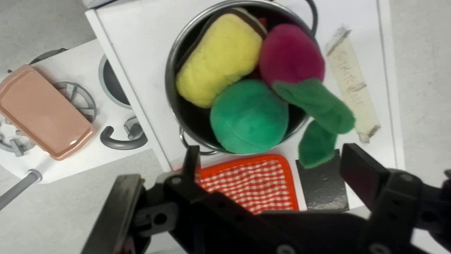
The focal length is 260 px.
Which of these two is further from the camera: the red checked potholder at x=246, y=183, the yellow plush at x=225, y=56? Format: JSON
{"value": "red checked potholder"}
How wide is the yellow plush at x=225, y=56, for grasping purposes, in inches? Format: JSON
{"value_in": 1.6}
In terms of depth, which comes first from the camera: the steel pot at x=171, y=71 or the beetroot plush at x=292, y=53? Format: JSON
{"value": "beetroot plush"}
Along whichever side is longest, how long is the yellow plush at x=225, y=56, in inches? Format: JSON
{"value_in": 3.1}
